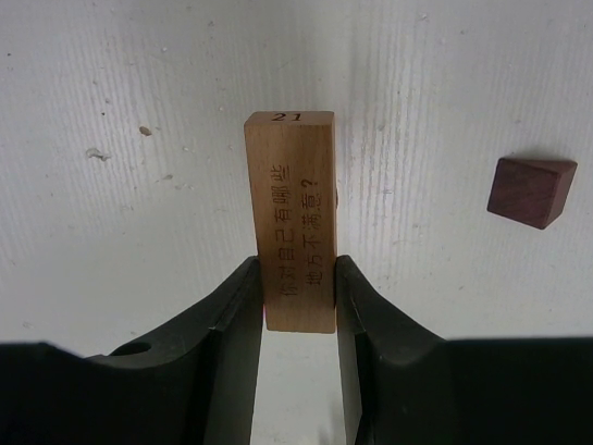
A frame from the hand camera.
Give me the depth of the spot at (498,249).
230 millimeters.
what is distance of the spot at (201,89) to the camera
196 millimeters.
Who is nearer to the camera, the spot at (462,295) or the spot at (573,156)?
The spot at (573,156).
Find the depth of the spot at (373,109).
198 millimeters.
